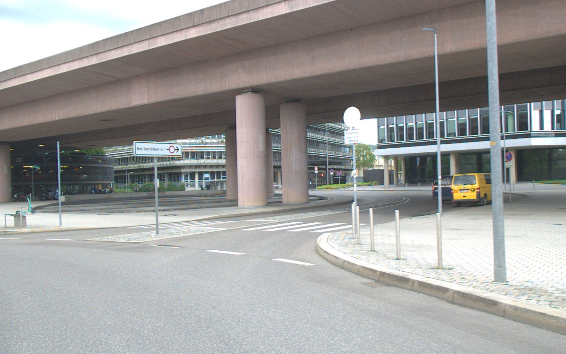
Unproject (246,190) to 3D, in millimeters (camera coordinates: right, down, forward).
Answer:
(-2491, 866, 37856)

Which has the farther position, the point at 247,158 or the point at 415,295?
the point at 247,158

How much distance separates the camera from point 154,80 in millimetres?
43902

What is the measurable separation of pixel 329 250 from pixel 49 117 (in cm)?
4827

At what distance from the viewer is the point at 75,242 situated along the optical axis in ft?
64.7

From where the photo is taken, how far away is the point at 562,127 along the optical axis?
6980 centimetres

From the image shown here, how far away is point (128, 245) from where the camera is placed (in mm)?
17742

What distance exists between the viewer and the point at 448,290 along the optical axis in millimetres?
7708

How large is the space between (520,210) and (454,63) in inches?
356

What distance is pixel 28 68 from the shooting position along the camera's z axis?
48.3 metres

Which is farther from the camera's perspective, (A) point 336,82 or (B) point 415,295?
(A) point 336,82

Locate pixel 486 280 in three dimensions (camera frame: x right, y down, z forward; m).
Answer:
(3.00, 1.46, 8.13)

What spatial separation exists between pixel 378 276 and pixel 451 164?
71.3 metres

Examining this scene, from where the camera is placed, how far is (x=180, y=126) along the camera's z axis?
65.2 metres

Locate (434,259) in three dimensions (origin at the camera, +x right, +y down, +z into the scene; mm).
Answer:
(2892, 1510, 10586)

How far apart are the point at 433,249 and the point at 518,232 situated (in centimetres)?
524

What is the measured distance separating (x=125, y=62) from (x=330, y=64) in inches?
647

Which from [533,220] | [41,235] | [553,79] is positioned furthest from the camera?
[553,79]

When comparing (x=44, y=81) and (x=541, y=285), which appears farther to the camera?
(x=44, y=81)

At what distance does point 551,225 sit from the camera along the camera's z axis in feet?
60.0

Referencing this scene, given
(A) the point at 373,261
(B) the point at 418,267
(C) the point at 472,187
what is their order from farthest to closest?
(C) the point at 472,187
(A) the point at 373,261
(B) the point at 418,267

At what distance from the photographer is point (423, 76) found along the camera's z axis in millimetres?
34525

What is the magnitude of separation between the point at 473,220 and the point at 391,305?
15.5m
